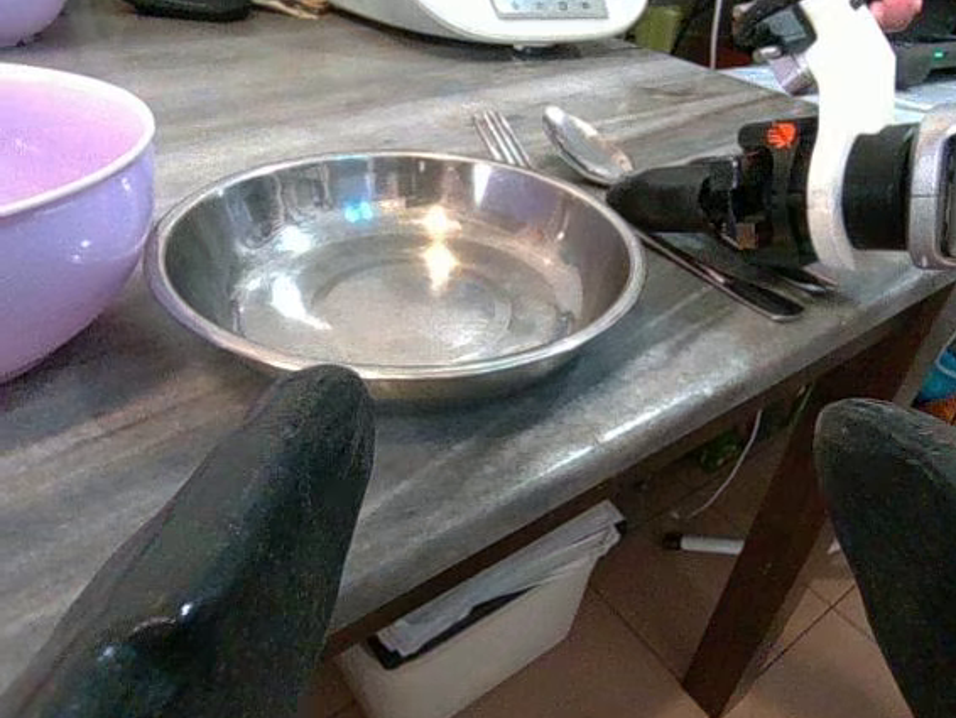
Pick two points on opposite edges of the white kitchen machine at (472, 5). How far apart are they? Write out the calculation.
True span ≈ 28.2 cm
Opposite edges: (335, 5), (646, 5)
Span in pixels = 646 - 335 = 311 px
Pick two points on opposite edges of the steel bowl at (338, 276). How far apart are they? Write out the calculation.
True span ≈ 15.3 cm
Opposite edges: (147, 276), (642, 276)
Span in pixels = 642 - 147 = 495 px
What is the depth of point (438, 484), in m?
0.185
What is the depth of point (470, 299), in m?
0.257
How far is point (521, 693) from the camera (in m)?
0.867
